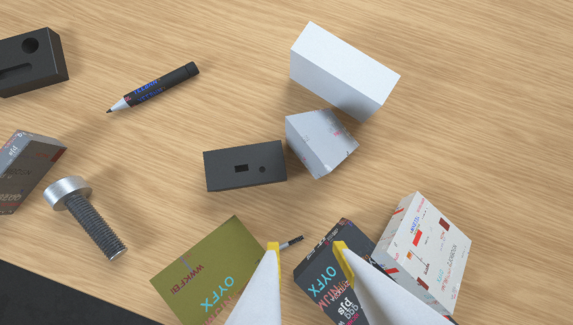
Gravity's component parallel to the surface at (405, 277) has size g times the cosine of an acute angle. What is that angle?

31 deg

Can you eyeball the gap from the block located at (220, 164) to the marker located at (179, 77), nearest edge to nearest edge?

8 centimeters

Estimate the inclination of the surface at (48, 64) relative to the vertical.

90 deg

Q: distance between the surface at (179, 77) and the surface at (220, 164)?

10 centimeters

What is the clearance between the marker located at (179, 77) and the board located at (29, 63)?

5 centimeters

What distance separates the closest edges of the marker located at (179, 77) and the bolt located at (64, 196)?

6 centimeters

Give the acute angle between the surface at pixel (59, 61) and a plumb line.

0 deg

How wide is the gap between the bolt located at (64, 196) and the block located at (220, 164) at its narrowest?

9 centimeters

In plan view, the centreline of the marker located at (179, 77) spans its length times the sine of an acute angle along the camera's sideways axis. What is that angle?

61 deg

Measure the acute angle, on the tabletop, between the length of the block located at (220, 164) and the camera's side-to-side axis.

9 deg

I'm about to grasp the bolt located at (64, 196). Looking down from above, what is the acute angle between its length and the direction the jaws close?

48 deg

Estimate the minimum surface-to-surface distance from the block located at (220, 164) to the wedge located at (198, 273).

2 centimeters

